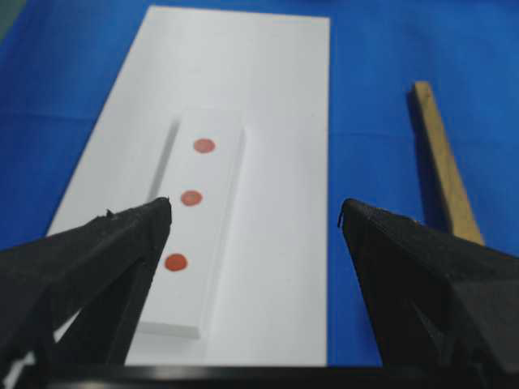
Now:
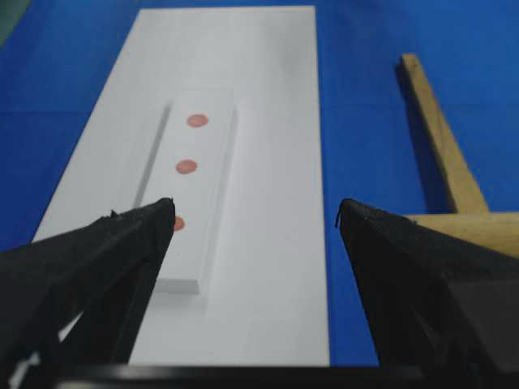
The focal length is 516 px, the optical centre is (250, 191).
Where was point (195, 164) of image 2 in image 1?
[200, 196]
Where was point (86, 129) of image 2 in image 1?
[90, 142]
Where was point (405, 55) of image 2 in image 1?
[417, 83]
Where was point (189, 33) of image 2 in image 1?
[199, 38]
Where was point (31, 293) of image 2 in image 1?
on the gripper
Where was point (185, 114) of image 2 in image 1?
[192, 137]
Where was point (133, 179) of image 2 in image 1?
[136, 203]
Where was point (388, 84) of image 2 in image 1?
[398, 114]
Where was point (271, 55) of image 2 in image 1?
[282, 71]
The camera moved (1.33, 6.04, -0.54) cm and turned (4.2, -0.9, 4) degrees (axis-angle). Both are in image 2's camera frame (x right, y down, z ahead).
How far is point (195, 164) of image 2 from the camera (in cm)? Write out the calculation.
Same point in image 1: (200, 196)
Lens distortion: small
Without the rotation = (200, 196) rotated by (-4.2, 0.9, -4) degrees = (210, 237)
Parallax in y = 237 - 164 = 73 px
Pixels from centre = 237 - 191 = 46 px
Depth = (focal length × move down - pixels from centre × move ahead) / parallax = (516 × 6.04 - 46 × (-0.54)) / 73 = (3116.64 - (-24.84)) / 73 = 3141.48 / 73 = 43.0 cm
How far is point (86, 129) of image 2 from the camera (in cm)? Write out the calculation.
Same point in image 1: (90, 142)
Lens distortion: small
Without the rotation = (90, 142) rotated by (-4.2, 0.9, -4) degrees = (98, 191)
Parallax in y = 191 - 129 = 62 px
Pixels from centre = 191 - 191 = 0 px
Depth = (focal length × move down - pixels from centre × move ahead) / parallax = (516 × 6.04 - 0 × (-0.54)) / 62 = (3116.64 - 0) / 62 = 3116.64 / 62 = 50.3 cm
